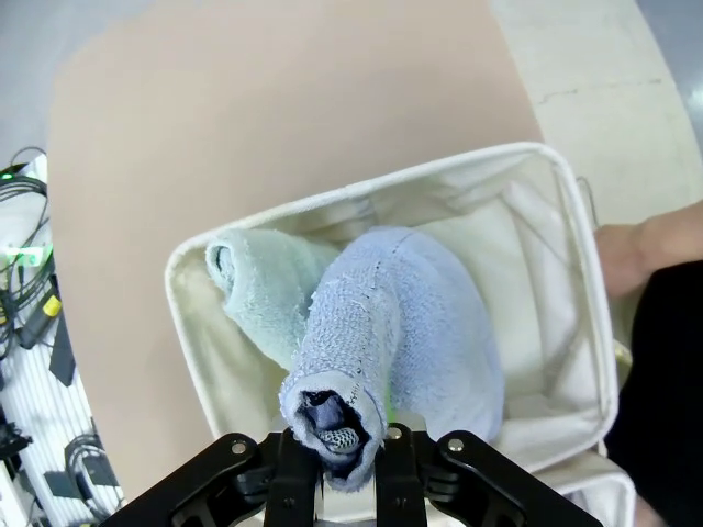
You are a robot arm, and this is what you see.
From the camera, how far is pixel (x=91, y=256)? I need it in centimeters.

41.4 centimeters

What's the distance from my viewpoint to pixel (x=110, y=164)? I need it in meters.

0.407 meters

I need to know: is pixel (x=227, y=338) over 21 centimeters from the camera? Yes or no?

Yes

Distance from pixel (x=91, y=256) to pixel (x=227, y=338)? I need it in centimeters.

26.9 centimeters

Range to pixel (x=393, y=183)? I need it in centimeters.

23.9 centimeters

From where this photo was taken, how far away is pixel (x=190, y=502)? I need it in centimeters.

8.0 centimeters

